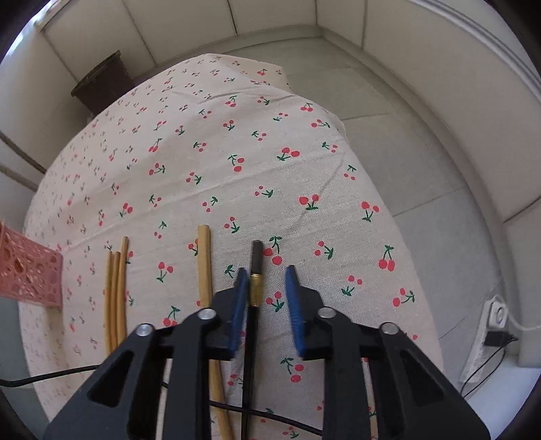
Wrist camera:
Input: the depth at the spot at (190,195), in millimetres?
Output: Approximately 155 mm
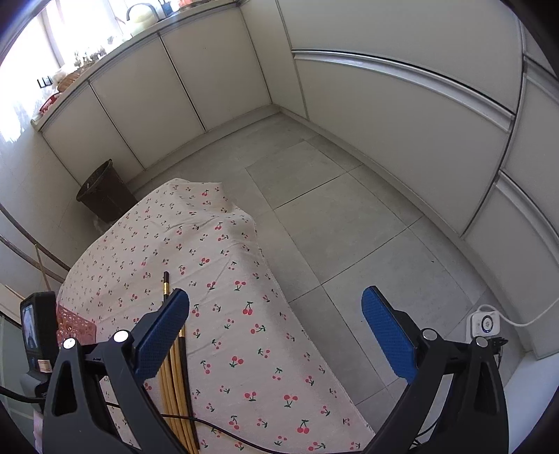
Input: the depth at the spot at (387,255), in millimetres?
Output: Approximately 501 mm
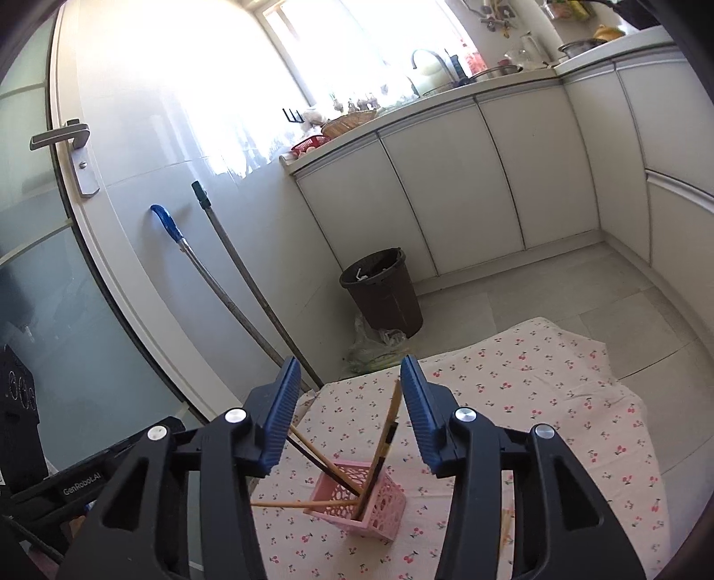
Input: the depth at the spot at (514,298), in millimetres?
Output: Approximately 911 mm
